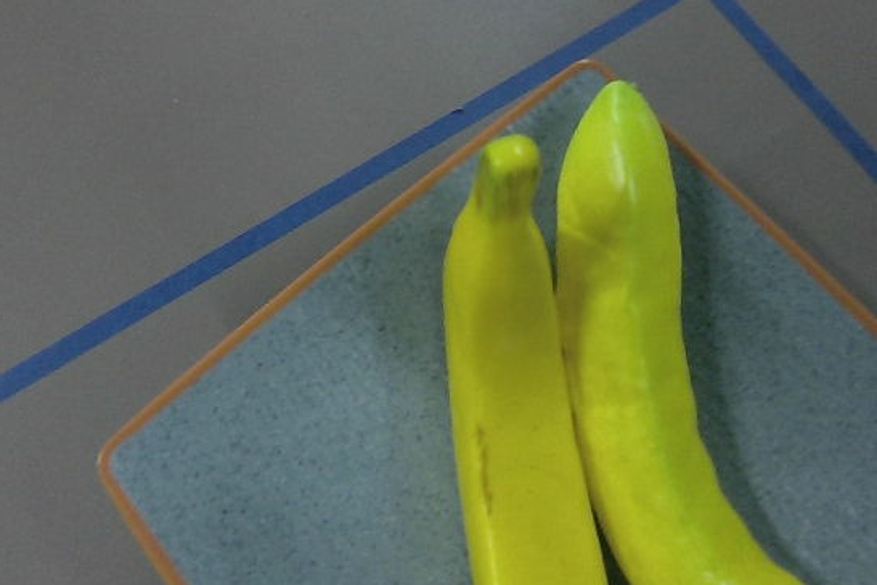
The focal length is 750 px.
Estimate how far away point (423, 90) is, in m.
0.35
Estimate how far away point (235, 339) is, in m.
0.28
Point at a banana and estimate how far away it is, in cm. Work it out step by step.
Position in the image: (530, 529)
Endpoints: (452, 411), (566, 392)
Apparent size = √((566 − 452)² + (411 − 392)²) = 116 px
Real size ≈ 3.8 cm
Depth = focal length × real size ÷ apparent size = 750 × 3.8 ÷ 116 = 24.6 cm
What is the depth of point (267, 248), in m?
0.32
